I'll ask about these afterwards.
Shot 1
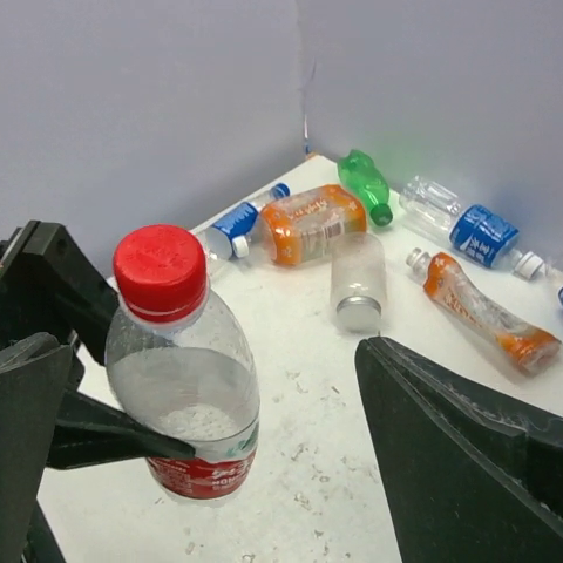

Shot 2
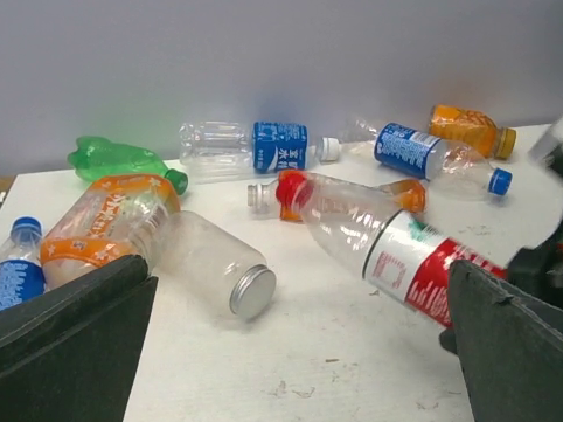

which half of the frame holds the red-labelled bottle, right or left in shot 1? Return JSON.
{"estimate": "left"}

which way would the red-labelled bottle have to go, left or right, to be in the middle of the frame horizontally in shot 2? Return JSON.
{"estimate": "left"}

